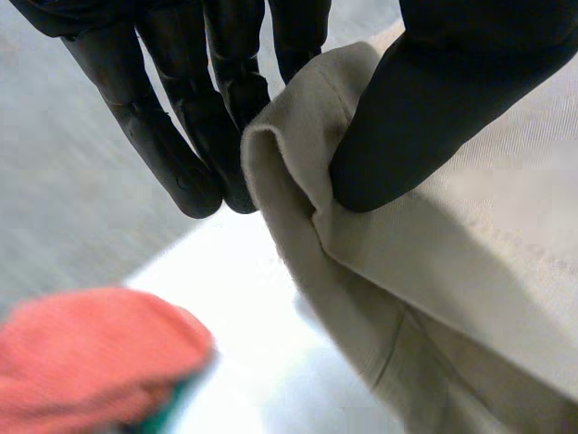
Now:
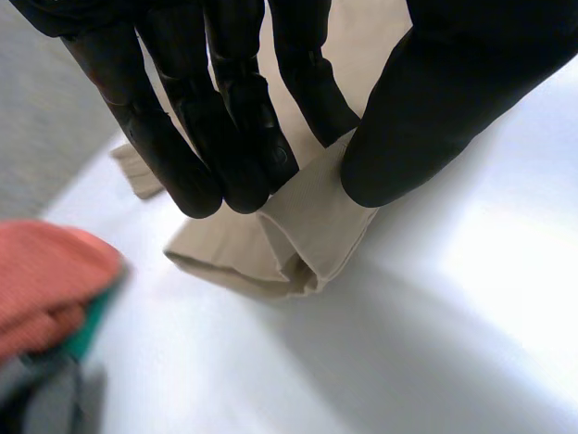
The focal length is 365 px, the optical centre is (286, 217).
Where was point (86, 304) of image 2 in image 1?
[177, 386]
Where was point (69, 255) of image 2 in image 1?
[171, 331]
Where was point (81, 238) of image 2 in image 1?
[184, 317]
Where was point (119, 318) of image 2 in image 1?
[201, 405]
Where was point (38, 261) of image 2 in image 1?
[146, 334]
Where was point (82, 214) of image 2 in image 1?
[175, 285]
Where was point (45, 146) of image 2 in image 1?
[155, 217]
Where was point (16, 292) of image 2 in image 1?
[124, 361]
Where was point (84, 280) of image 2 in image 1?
[179, 359]
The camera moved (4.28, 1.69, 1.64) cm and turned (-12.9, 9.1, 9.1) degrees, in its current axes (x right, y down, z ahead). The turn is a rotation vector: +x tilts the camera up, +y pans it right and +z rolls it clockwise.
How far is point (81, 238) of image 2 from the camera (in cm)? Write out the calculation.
Match in image 1: (184, 317)
Lens distortion: small
With the camera's turn undone = (184, 317) rotated by (12.9, -9.1, -9.1) degrees = (135, 255)
Parallax in x = 135 - 81 = 54 px
Pixels from centre = 135 - 286 = -151 px
Depth = (focal length * move right - pixels from centre * move ahead) / parallax = (365 * 4.28 - (-151) * 1.64) / 54 = (1562.2 - (-247.64)) / 54 = 1809.84 / 54 = 33.5 cm
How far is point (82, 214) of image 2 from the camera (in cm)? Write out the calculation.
Match in image 1: (175, 285)
Lens distortion: small
With the camera's turn undone = (175, 285) rotated by (12.9, -9.1, -9.1) degrees = (118, 226)
Parallax in x = 118 - 82 = 36 px
Pixels from centre = 118 - 286 = -168 px
Depth = (focal length * move right - pixels from centre * move ahead) / parallax = (365 * 4.28 - (-168) * 1.64) / 36 = (1562.2 - (-275.52)) / 36 = 1837.72 / 36 = 51.0 cm
